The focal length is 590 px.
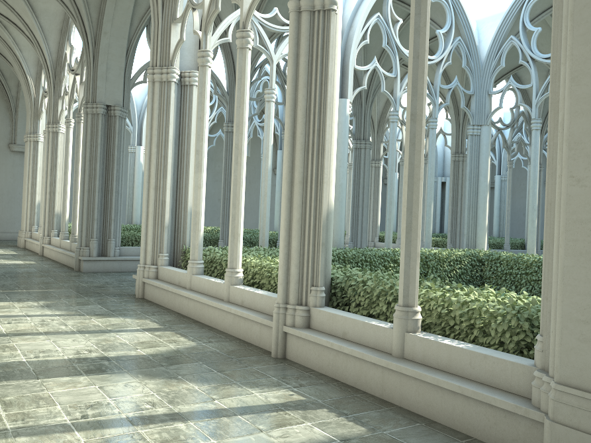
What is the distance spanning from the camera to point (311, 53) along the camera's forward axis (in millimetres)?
6414

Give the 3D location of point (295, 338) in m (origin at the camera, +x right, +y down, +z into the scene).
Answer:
(0.00, 1.26, 6.31)

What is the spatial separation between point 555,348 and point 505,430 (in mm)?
755

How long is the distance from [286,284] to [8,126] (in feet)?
73.0

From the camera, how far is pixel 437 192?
3278 centimetres

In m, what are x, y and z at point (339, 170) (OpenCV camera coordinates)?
(0.93, -1.08, 12.30)

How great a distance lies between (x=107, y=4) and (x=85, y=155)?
361cm

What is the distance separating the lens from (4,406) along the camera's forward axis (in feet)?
14.7

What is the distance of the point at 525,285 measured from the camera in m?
12.7

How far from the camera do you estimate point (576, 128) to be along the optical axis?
12.0ft

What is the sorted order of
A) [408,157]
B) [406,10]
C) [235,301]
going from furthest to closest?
[406,10] > [235,301] > [408,157]

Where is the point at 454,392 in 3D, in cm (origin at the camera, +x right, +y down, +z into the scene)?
(121, 129, 449)

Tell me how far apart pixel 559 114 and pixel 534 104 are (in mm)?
10723

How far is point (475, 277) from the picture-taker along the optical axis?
13.6 meters

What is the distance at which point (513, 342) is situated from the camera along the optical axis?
473cm

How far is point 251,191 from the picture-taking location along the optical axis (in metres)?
31.2

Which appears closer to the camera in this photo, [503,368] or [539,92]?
[503,368]

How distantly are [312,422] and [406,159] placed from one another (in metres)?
2.36

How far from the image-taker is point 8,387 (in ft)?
16.3

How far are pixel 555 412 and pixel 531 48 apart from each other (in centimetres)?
1220

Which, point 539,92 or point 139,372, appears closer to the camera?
point 139,372

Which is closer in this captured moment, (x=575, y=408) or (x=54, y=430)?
(x=575, y=408)

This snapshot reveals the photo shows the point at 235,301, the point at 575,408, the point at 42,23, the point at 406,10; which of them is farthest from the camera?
the point at 42,23
